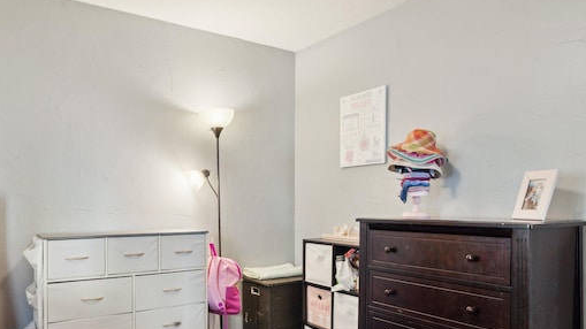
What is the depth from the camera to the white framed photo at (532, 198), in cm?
204.6
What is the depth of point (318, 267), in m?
3.053
